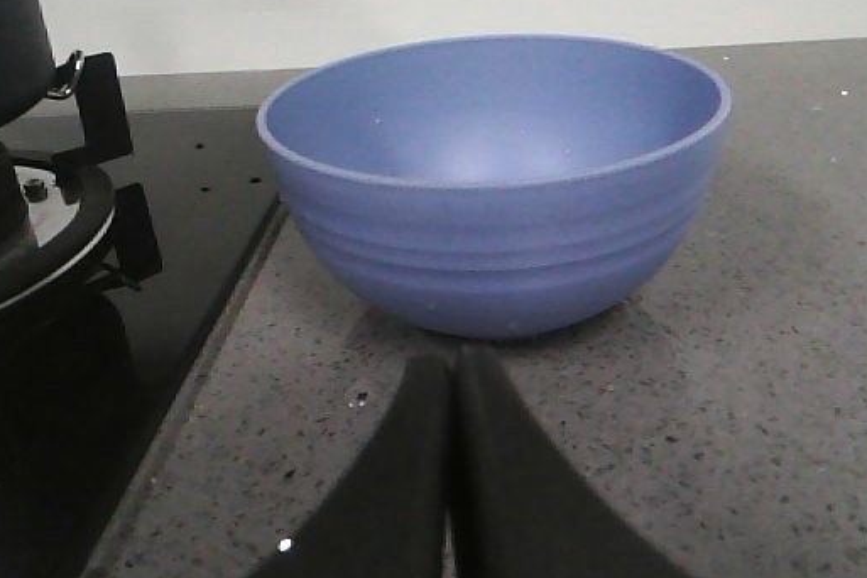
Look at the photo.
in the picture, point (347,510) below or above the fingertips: Below.
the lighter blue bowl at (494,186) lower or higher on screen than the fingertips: Higher.
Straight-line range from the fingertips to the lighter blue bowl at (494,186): 4 in.
